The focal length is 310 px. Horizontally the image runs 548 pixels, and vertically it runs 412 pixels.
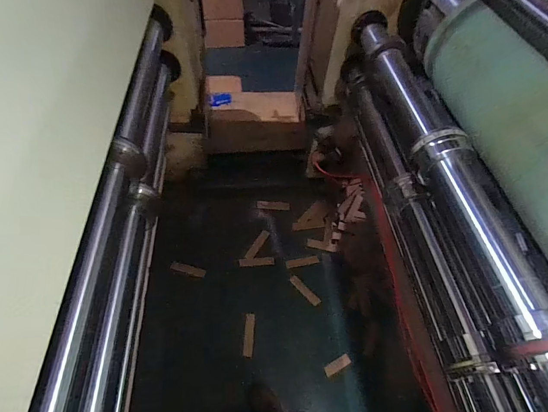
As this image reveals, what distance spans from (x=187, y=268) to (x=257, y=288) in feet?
1.115

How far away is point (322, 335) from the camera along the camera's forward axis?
52.48 inches

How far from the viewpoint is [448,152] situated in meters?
0.685

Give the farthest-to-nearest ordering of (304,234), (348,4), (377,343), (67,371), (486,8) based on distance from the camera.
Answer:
(304,234)
(377,343)
(348,4)
(486,8)
(67,371)

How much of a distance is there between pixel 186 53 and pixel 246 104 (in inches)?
43.93

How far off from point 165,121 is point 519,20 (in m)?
0.974

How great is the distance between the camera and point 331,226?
5.127 ft

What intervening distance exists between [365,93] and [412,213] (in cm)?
44.9

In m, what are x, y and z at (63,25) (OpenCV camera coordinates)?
(-0.220, -0.189, 0.325)

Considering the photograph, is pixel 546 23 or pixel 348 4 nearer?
pixel 546 23

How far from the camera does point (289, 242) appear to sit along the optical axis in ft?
5.032

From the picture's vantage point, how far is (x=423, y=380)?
0.928m

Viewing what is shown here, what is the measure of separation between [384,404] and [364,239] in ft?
2.247

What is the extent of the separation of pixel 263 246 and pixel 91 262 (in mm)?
1051

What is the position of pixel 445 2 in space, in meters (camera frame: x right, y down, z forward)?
(0.482, -0.569, 0.872)

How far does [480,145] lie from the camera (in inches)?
29.13

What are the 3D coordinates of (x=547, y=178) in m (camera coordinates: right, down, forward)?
(0.504, -0.051, 0.573)

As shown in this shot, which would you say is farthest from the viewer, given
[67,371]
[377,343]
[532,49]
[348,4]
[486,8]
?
[377,343]

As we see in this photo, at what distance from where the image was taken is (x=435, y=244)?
2.345 ft

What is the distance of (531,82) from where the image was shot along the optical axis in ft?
2.087

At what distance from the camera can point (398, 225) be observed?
88.3 cm

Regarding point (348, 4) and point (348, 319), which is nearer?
point (348, 4)

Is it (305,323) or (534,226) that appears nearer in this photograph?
(534,226)
